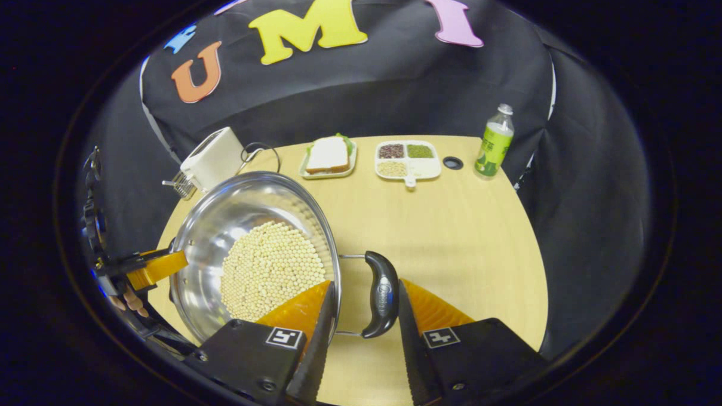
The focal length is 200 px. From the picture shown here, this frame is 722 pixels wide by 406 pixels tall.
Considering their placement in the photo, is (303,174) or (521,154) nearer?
(303,174)

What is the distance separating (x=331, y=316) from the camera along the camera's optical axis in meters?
0.106

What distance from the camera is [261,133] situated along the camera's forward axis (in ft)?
2.163

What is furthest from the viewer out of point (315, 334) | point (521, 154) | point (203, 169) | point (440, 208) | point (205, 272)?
point (521, 154)

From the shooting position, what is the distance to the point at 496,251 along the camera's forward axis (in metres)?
0.287

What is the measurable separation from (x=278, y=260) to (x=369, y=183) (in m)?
0.297

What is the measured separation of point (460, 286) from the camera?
262 millimetres

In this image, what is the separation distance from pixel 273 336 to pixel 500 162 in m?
0.498

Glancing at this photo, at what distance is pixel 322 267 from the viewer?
0.208 meters

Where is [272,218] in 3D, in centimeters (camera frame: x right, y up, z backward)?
(-12.6, -2.4, -25.3)

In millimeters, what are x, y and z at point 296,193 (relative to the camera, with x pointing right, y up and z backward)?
(-71, 12, -204)

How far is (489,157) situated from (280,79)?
0.680m

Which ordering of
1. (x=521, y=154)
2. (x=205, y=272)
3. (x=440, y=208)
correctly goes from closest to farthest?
(x=205, y=272) < (x=440, y=208) < (x=521, y=154)

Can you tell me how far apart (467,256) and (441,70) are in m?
0.634

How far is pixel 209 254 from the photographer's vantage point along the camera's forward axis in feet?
0.753

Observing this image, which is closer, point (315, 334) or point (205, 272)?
point (315, 334)

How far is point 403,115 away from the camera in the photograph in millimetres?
635

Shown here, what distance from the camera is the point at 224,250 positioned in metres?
0.244

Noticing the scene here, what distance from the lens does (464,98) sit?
527 mm

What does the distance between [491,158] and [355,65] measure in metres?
0.513

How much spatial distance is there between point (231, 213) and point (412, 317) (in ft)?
0.914

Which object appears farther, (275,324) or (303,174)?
(303,174)

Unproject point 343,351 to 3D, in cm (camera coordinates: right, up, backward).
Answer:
(-2.8, -26.2, -21.6)
